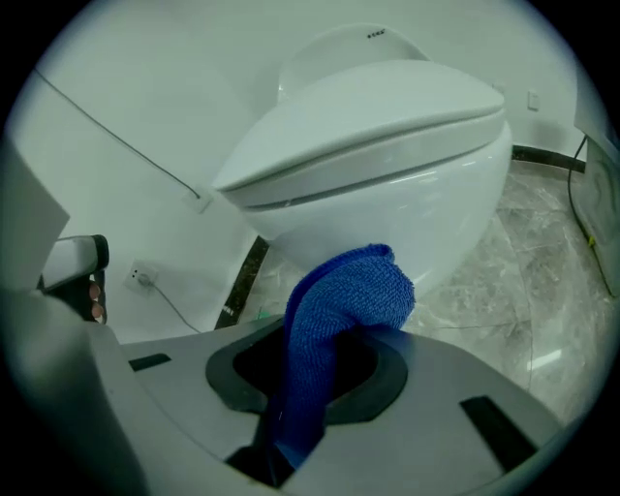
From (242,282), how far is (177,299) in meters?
0.265

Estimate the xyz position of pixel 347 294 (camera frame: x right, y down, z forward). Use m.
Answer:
(0.021, 0.027, 0.079)

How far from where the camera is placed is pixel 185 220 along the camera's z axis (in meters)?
0.424

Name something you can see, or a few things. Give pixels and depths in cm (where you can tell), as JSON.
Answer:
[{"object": "cloth", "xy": [339, 310], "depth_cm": 7.7}, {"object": "bowl", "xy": [388, 165]}]

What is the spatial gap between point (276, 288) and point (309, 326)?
1.734ft

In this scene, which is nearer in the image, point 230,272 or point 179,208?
point 179,208

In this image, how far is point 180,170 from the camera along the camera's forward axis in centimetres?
39.6

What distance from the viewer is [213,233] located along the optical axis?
0.512 m

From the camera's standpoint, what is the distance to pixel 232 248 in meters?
0.575

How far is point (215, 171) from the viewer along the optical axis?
0.517 m

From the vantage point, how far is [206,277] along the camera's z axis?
477 mm

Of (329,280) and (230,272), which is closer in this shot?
(329,280)

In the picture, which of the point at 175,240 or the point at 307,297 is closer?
the point at 307,297

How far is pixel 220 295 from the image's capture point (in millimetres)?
510

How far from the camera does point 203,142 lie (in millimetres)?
458

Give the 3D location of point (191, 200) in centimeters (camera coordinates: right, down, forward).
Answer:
(-43.4, -16.8, 43.9)

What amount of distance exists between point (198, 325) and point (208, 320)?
44mm

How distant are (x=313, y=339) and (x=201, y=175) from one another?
26.24 inches
